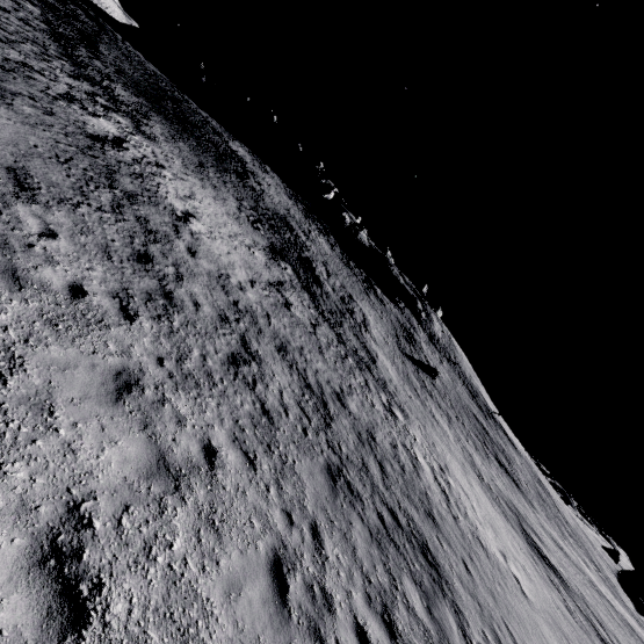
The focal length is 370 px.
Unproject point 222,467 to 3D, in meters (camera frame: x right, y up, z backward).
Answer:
(-1.81, -2.66, -6.75)

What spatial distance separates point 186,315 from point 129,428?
506cm

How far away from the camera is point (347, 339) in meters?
25.7

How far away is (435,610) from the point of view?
28.1 feet

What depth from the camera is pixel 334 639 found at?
5610 mm

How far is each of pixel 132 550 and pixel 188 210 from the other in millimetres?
17091

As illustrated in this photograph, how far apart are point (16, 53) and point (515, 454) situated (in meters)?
64.0

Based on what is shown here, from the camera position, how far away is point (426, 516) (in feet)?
42.4

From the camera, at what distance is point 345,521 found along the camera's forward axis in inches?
336

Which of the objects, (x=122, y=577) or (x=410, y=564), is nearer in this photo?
(x=122, y=577)

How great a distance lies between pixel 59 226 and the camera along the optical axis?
29.2 feet

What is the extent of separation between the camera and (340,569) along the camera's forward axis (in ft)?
23.3

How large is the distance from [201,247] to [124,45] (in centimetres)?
3867

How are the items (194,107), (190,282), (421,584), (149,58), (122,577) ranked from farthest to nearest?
(149,58)
(194,107)
(190,282)
(421,584)
(122,577)

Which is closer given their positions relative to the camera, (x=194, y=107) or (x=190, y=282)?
(x=190, y=282)

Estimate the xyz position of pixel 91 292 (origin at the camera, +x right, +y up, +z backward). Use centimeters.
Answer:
(-471, 58, -782)

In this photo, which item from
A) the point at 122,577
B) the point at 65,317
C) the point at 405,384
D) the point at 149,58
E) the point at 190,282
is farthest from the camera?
the point at 149,58

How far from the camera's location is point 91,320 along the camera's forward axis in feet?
23.4

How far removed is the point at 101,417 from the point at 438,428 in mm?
26380

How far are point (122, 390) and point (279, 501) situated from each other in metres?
3.59

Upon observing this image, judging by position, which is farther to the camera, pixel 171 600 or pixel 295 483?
pixel 295 483

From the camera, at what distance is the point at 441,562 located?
11.0m

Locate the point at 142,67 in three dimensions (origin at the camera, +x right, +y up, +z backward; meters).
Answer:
(-17.76, 25.16, -38.67)
